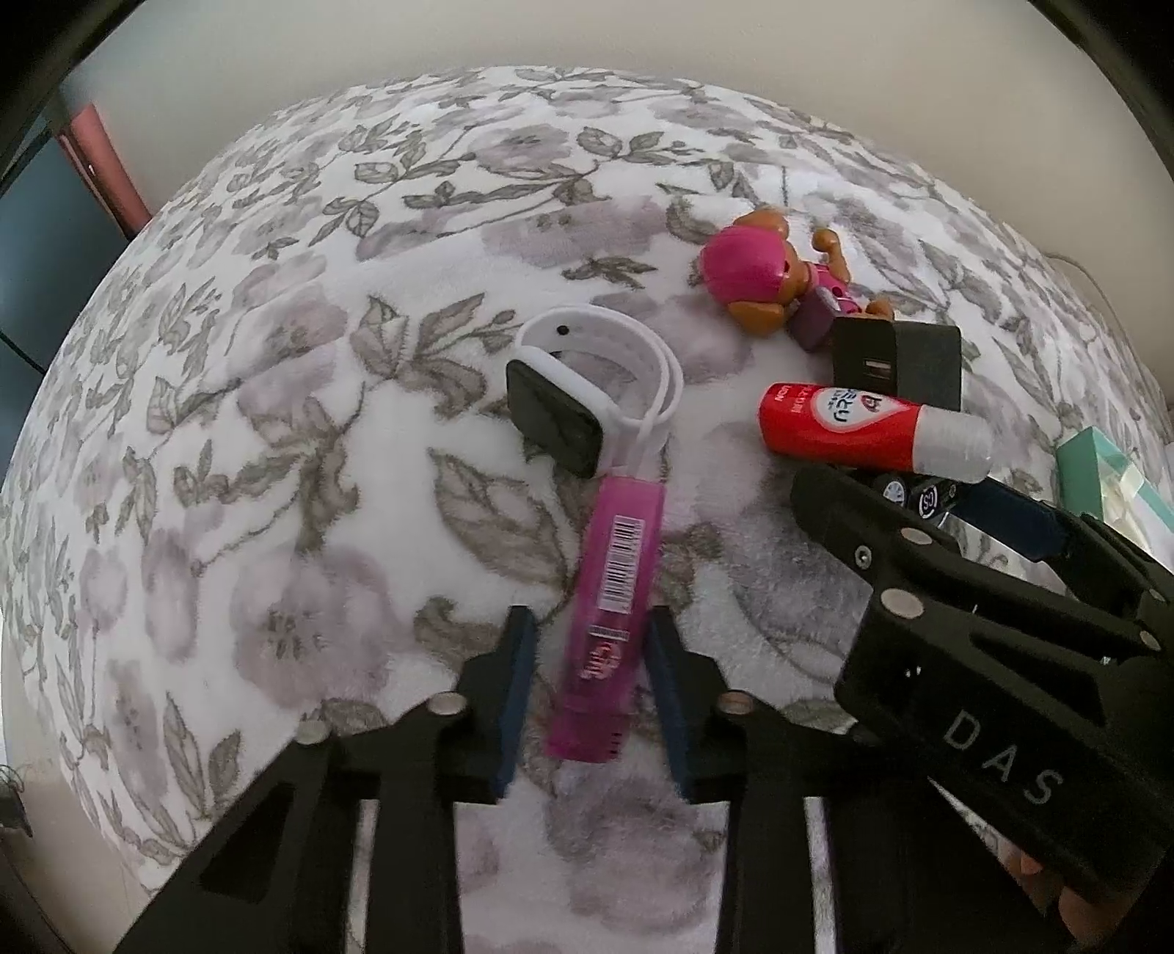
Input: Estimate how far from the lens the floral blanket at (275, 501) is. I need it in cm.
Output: That's 13.7 centimeters.
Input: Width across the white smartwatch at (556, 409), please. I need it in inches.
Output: I'd say 1.9 inches.
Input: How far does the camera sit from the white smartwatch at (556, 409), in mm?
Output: 117 millimeters from the camera.
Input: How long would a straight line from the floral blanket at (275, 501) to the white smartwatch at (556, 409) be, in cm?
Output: About 11.0 centimeters.
